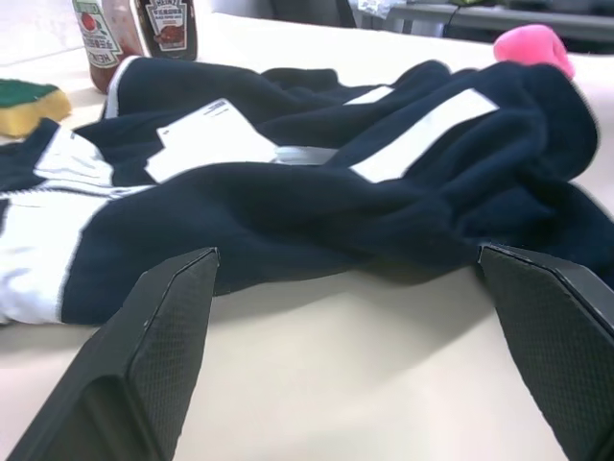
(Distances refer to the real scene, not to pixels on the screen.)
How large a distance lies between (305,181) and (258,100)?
0.474 feet

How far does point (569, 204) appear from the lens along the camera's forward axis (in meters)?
0.20

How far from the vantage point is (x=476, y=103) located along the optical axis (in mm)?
222

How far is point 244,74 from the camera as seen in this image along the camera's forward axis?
1.021 feet

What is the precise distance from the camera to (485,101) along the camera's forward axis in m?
0.22

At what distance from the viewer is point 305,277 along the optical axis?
0.21 meters

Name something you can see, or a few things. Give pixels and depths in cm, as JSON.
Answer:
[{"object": "jacket", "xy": [288, 193], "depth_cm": 20.1}]

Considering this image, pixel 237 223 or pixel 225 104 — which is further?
pixel 225 104

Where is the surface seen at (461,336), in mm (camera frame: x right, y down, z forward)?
(78, 52, 188)

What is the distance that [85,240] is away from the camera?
0.18m

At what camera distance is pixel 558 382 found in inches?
2.76

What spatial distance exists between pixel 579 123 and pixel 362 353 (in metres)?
0.21

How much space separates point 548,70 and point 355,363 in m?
0.23

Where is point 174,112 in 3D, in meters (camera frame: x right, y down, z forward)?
(-0.107, -0.097, 0.305)

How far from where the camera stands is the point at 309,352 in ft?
0.58

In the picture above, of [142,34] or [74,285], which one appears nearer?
[74,285]

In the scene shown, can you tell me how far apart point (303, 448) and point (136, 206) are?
0.435ft

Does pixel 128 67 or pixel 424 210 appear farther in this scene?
pixel 128 67
